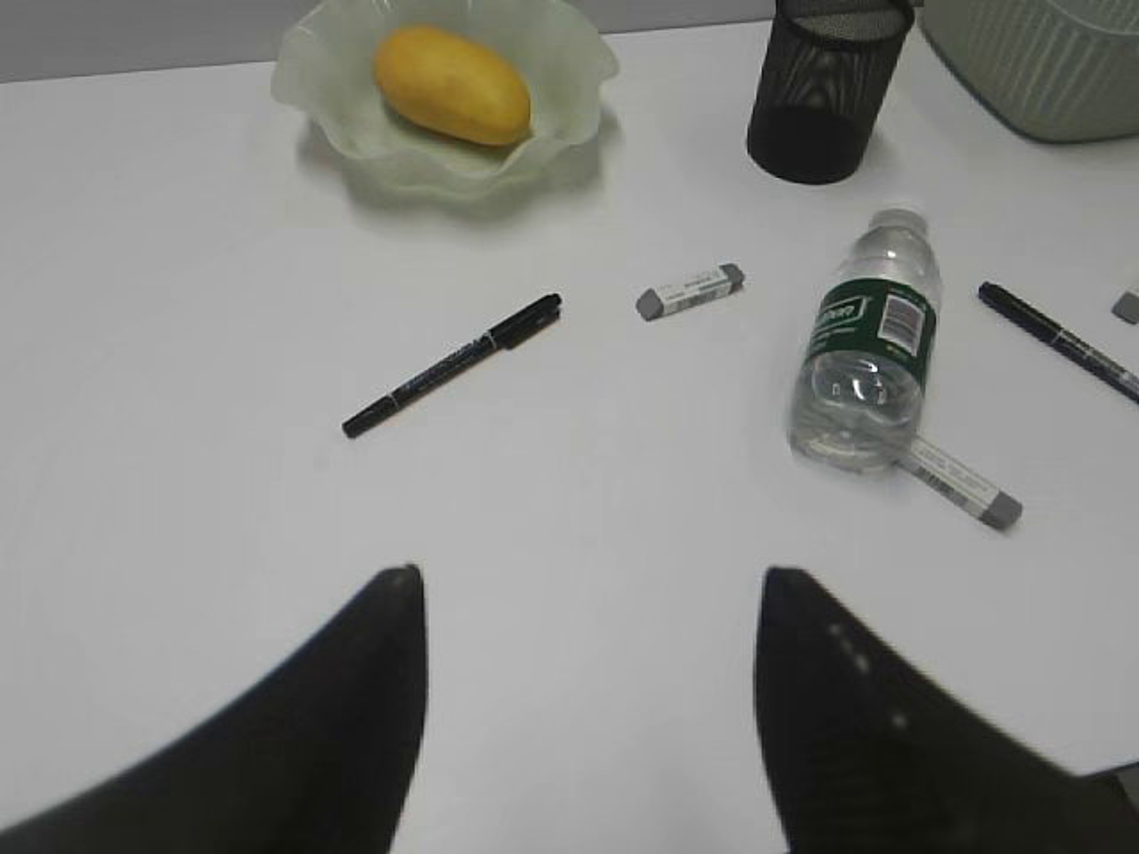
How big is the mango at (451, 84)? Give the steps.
Actual span ≈ 11.0 cm
Opposite edges: (373, 58), (529, 110)
Span in pixels = √((529 − 373)² + (110 − 58)²) = 164 px
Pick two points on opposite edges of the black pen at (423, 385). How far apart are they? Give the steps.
Actual span ≈ 13.9 cm
Opposite edges: (345, 433), (559, 303)
Span in pixels = √((559 − 345)² + (433 − 303)²) = 250 px
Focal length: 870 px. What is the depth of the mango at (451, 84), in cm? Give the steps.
Distance from the camera = focal length × actual span ÷ span in pixels = 870 × 11.0 ÷ 164 = 58.4 cm
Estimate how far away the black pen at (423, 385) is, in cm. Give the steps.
Distance from the camera = focal length × actual span ÷ span in pixels = 870 × 13.9 ÷ 250 = 48.4 cm
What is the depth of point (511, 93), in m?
0.555
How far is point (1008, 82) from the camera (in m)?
0.612
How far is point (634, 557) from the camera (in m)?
0.404
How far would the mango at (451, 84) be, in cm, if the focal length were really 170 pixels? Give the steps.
Distance from the camera = focal length × actual span ÷ span in pixels = 170 × 11.0 ÷ 164 = 11.4 cm
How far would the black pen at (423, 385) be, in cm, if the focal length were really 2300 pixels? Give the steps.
Distance from the camera = focal length × actual span ÷ span in pixels = 2300 × 13.9 ÷ 250 = 127.9 cm
